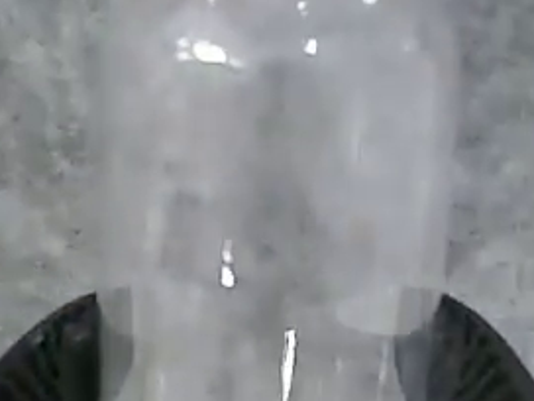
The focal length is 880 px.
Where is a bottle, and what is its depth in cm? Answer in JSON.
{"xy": [277, 69], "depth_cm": 13.6}
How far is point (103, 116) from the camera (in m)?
0.14
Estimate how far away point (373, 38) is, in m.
0.14
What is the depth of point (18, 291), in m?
0.15
